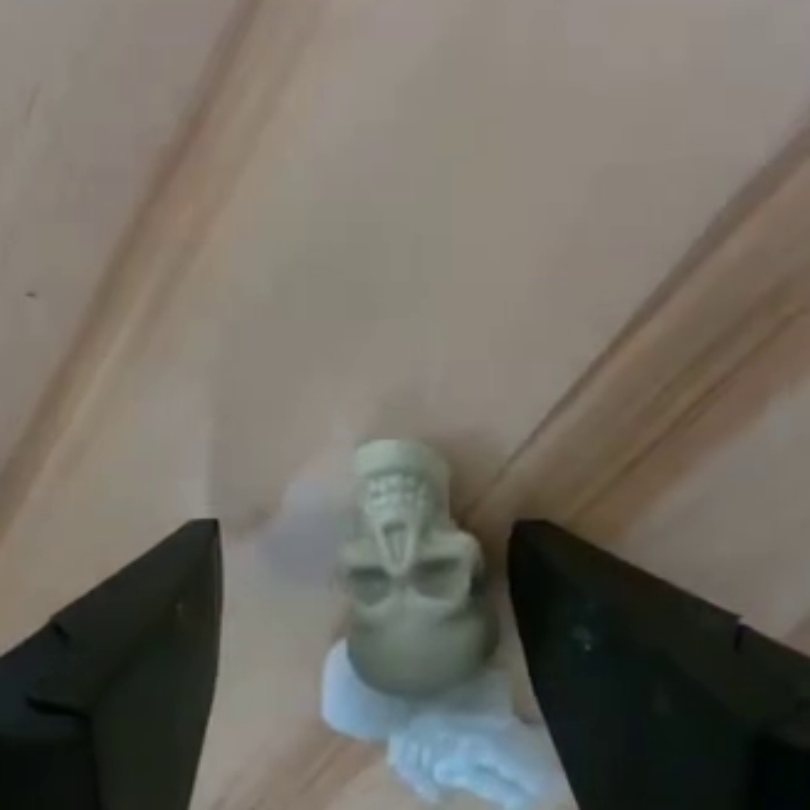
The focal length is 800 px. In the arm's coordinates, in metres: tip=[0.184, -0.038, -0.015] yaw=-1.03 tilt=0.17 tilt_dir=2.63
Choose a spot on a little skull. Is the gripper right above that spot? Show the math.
Little skull: at (408, 574)
Where the gripper would land: (372, 556)
Offset right in the picture ≈ 0.004 m
Offset up in the picture ≈ 0.003 m
Picture right, in the arm's axes = (cos(yaw), sin(yaw)) = (cos(-1.03), sin(-1.03)) = (0.515, -0.857)
Picture up, in the arm's axes = (-sin(yaw), cos(yaw)) = (0.857, 0.515)
Move = offset right · picture right + offset up · picture up = 0.004 · (0.515, -0.857) + 0.003 · (0.857, 0.515) = (0.005, -0.002) m
New position = tip + move = (0.184, -0.038) + (0.005, -0.002) = (0.189, -0.040) m
Distance to move = √(0.005² + (-0.002)²) = 0.005 m
Lined up (within 0.02 m)? 0.005 < 0.02, so yes
